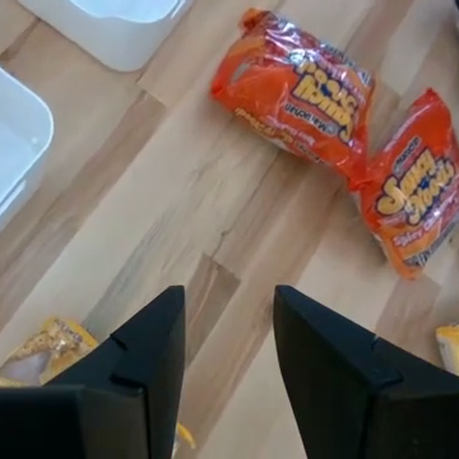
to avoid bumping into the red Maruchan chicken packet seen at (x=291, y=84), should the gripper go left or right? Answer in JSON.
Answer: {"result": "left"}
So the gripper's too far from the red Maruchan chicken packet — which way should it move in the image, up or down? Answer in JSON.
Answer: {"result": "up"}
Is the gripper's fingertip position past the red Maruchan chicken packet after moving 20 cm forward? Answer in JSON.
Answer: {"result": false}
